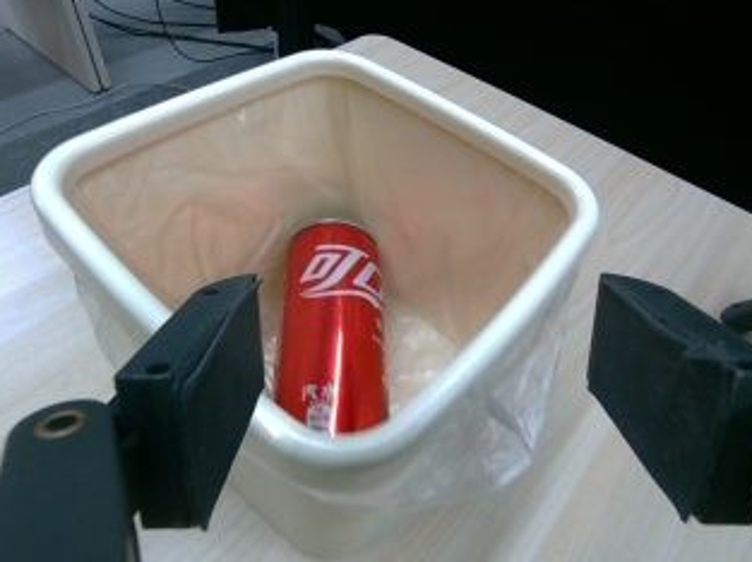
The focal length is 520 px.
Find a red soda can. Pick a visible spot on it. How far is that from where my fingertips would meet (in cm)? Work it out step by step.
Where the fingertips would meet: pixel (433, 308), depth ≈ 11.4 cm
Red soda can: pixel (332, 330), depth ≈ 25.0 cm
Ahead = object depth - fingertip depth = 25.0 - 11.4 = 13.6 cm
Right of the fingertips ≈ -3.7 cm
Down from the fingertips ≈ 1.9 cm
Straight-line distance = √(ahead² + right² + down²) = √(13.6² + (-3.7)² + 1.9²) = 14.2 cm
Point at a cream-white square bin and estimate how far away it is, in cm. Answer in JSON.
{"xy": [325, 66], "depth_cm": 24.5}
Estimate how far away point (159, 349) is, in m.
0.072
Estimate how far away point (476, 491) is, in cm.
18.9
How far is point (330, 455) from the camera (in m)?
0.125
